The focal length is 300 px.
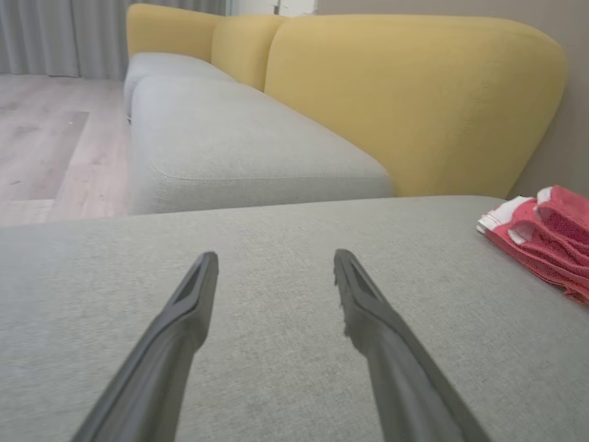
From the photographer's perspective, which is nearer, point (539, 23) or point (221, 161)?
point (221, 161)

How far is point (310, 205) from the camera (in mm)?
414

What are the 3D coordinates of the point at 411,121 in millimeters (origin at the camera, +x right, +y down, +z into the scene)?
(274, -233, 732)

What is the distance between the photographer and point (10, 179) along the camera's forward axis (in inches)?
39.28

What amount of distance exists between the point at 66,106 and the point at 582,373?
100.55 inches

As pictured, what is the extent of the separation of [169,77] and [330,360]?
4.412 ft

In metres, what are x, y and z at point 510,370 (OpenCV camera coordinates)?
(0.150, 0.104, 0.209)

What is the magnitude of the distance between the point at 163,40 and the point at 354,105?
2.114 m

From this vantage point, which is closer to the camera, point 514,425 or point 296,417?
point 296,417

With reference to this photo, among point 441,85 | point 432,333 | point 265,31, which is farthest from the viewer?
point 265,31

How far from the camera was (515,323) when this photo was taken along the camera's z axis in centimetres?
25.3

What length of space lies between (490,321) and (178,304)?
0.863 feet

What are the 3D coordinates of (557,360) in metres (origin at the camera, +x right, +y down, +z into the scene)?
(0.200, 0.106, 0.227)

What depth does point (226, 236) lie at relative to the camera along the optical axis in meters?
0.296

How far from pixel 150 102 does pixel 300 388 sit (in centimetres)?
94.0

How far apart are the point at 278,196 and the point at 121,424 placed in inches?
21.02

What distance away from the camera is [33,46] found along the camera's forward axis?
8.365ft

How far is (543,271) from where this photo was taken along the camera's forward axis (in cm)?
32.3

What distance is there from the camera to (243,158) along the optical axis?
22.70 inches

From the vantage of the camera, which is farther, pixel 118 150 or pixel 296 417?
pixel 118 150

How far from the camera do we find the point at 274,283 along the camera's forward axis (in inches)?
9.47

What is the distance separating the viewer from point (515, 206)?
0.369 m

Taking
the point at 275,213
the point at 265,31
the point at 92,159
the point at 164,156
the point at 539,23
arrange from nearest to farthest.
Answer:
the point at 275,213 < the point at 164,156 < the point at 539,23 < the point at 92,159 < the point at 265,31
